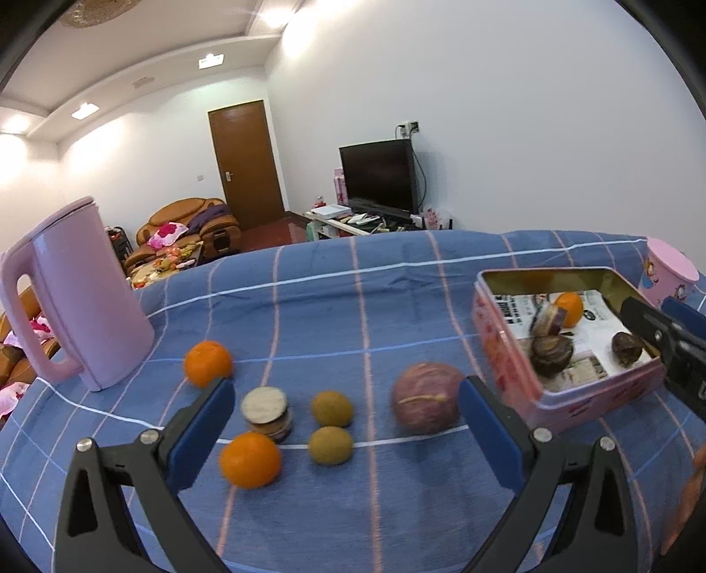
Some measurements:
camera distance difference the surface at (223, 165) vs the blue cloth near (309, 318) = 311.7 cm
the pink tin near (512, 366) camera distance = 15.1 cm
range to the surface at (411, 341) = 23.7 cm
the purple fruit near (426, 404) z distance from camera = 13.7 cm
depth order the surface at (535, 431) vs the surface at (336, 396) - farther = the surface at (336, 396)
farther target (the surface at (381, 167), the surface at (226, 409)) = the surface at (381, 167)
